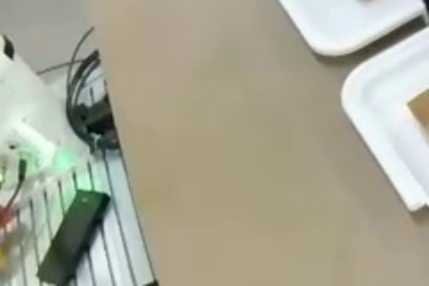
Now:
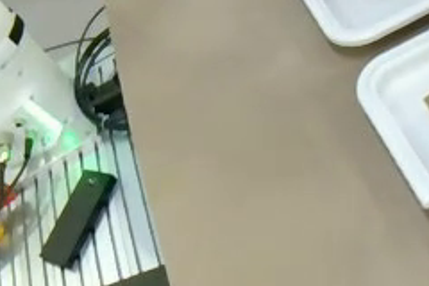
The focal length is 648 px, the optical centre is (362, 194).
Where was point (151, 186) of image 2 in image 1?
[143, 203]
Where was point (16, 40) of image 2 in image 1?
[11, 57]
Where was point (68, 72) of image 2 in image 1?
[60, 94]
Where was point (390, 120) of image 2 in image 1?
[374, 126]
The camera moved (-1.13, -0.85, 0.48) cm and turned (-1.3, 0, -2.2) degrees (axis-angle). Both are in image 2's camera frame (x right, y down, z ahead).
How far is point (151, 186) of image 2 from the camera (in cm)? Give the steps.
Same point in image 1: (143, 203)
Lens distortion: too large to triangulate
Estimated depth ~ 66.7 cm
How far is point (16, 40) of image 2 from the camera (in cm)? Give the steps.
Same point in image 1: (11, 57)
Lens distortion: too large to triangulate
Estimated depth ~ 85.7 cm
